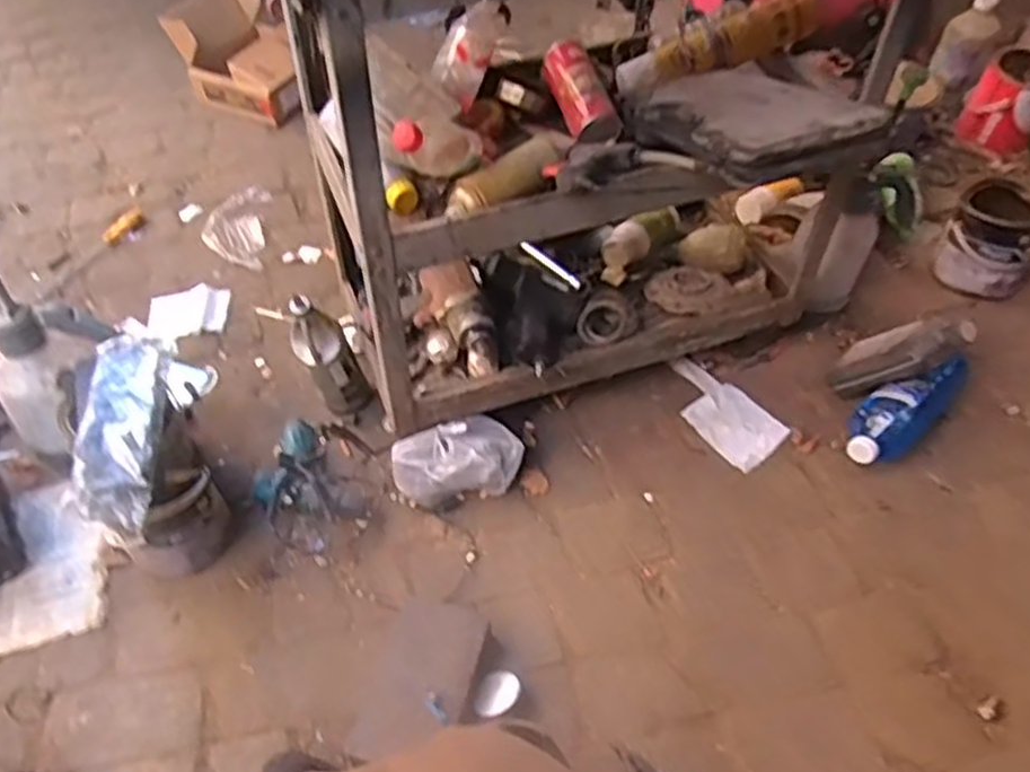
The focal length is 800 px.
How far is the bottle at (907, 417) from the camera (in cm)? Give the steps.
Endpoints: (848, 457), (966, 355)
True size ~ 24.1 cm
Apparent size = sqrt((966 - 848)**2 + (457 - 355)**2) = 156 px
Distance = focal length * true size / apparent size = 800 * 24.1 / 156 = 123.6 cm
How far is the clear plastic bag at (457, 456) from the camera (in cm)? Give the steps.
Endpoints: (391, 472), (525, 449)
True size ~ 20.5 cm
Apparent size = sqrt((525 - 391)**2 + (472 - 449)**2) = 136 px
Distance = focal length * true size / apparent size = 800 * 20.5 / 136 = 120.6 cm
